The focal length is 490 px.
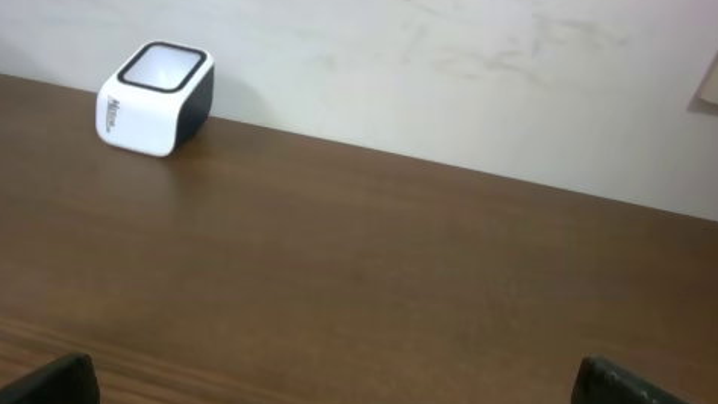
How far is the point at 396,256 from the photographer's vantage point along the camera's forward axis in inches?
17.01

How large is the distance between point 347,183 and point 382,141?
115 millimetres

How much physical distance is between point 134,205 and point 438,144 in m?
0.36

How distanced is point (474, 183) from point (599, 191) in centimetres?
16.5

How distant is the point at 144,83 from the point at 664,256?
0.57 m

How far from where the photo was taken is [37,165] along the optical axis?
449mm

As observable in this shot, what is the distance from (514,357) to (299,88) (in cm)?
39.6

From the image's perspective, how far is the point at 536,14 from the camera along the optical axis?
1.757 feet

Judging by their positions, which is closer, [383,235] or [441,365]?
[441,365]

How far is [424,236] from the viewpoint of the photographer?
0.47m

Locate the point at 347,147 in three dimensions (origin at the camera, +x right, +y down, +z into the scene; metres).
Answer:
(-0.015, -0.068, 0.617)

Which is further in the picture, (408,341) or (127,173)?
(127,173)

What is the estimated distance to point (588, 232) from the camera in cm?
54.1

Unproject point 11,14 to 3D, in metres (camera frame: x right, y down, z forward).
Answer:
(-0.437, -0.236, 0.589)

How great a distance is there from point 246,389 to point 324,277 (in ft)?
0.40

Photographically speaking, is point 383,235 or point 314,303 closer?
point 314,303

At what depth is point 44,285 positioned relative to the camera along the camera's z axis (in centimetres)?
32.2

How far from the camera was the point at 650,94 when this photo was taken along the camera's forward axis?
562 millimetres

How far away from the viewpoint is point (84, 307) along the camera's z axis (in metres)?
0.31

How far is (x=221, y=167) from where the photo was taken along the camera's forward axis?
513 millimetres

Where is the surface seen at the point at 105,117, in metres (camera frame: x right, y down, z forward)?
(-0.262, -0.088, 0.493)

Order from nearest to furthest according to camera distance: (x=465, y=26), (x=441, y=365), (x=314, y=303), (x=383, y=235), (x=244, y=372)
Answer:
1. (x=244, y=372)
2. (x=441, y=365)
3. (x=314, y=303)
4. (x=383, y=235)
5. (x=465, y=26)

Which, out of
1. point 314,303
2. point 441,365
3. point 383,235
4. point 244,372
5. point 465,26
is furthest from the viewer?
point 465,26
